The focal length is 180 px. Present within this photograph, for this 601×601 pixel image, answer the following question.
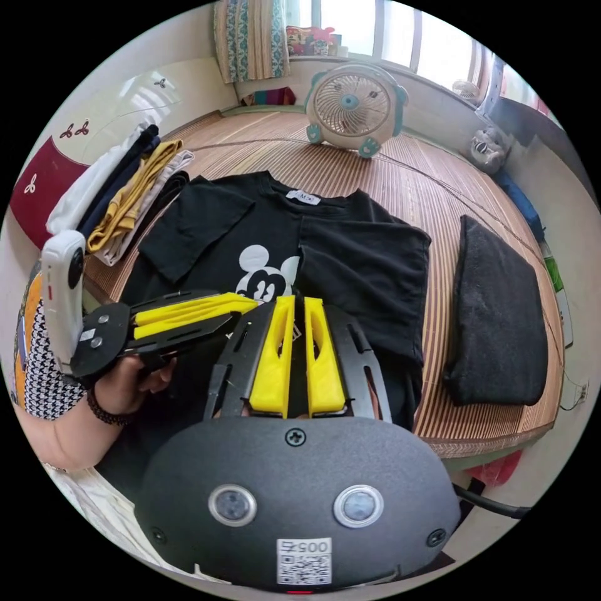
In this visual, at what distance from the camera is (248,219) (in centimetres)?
31.7

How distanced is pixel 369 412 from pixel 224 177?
1.743ft

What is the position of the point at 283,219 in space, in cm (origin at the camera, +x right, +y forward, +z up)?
(-3.6, 31.6, 16.6)

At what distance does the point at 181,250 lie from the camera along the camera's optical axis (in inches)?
11.37

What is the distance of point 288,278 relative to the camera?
27.4cm

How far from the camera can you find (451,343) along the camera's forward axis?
0.219 metres

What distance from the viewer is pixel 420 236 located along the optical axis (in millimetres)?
266

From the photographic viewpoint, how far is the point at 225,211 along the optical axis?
0.319m

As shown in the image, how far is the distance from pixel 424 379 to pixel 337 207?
34.5cm

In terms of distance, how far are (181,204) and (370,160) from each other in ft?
1.873

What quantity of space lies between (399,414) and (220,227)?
1.422 feet

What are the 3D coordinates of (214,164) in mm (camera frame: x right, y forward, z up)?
(-294, 433, 471)

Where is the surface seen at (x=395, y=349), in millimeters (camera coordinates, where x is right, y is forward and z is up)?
(127, 213, -59)

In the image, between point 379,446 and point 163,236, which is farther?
point 163,236

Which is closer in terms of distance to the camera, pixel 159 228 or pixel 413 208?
pixel 159 228

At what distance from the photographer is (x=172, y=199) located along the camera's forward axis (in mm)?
360

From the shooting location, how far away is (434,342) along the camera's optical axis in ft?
0.733

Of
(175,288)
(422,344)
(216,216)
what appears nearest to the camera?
(422,344)

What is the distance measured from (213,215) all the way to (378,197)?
14.78 inches

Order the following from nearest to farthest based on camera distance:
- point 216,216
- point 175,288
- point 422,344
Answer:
point 422,344
point 175,288
point 216,216

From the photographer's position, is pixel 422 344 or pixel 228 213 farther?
pixel 228 213

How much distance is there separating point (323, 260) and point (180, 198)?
0.376 m

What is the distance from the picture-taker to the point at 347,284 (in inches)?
9.77
